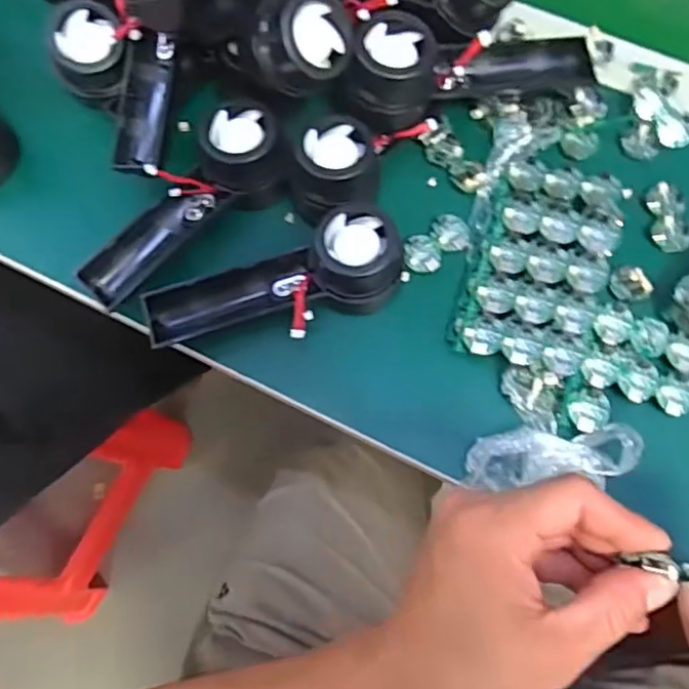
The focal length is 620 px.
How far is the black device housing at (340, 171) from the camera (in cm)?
39.8
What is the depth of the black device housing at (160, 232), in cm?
40.1
